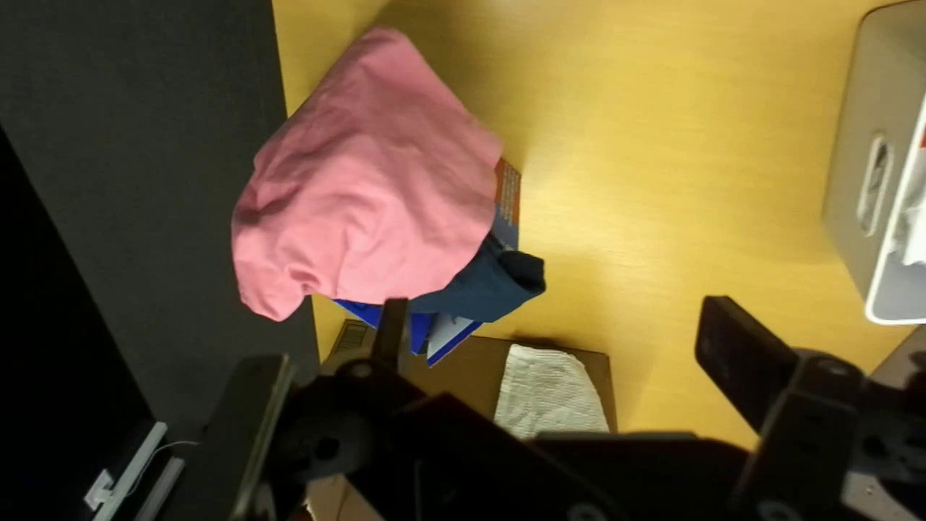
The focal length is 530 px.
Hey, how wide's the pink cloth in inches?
9.6 in
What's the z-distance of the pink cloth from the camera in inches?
15.8 in
